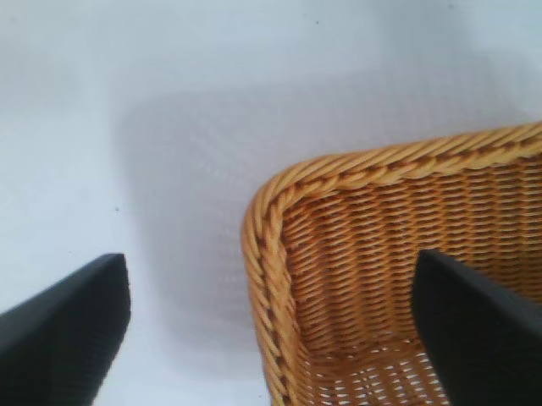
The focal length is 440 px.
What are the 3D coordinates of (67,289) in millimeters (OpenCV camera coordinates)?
(-45, 21, 96)

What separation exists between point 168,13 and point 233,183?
0.363 feet

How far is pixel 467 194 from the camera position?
29.8 cm

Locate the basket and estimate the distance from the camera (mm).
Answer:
(356,278), 300 mm

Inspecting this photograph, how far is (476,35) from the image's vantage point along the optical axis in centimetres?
30.2

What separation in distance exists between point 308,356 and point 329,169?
15.4 cm

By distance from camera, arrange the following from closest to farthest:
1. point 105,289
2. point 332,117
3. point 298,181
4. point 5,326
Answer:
point 5,326 → point 105,289 → point 298,181 → point 332,117

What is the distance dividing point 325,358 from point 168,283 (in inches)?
4.76

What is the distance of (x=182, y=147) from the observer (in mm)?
279

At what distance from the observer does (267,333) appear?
0.219 m

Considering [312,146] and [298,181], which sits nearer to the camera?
[298,181]

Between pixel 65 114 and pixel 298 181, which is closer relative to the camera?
pixel 298 181

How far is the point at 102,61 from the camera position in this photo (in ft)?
0.851

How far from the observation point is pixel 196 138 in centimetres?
27.9

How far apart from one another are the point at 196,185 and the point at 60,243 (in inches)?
3.59

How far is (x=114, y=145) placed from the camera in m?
0.270

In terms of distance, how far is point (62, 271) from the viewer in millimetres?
279

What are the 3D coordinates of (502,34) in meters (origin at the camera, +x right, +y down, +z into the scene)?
(0.157, -0.109, 0.306)
